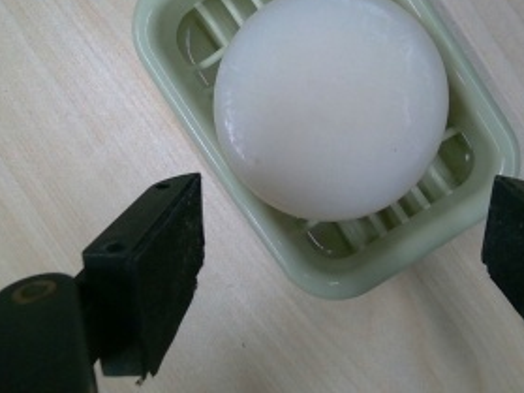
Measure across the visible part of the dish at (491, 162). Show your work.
True size: about 8.6 cm
Opposite edges: (210, 166), (444, 16)
Apparent size = sqrt((444 - 210)^2 + (166 - 16)^2) = 278 px
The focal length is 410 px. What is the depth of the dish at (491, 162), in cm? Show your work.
Distance = focal length * true size / apparent size = 410 * 8.6 / 278 = 12.7 cm
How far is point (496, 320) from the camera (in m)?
0.162
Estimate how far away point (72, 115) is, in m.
0.169
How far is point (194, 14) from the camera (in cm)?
14.5
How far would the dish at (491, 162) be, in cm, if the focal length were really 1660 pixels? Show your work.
Distance = focal length * true size / apparent size = 1660 * 8.6 / 278 = 51.4 cm
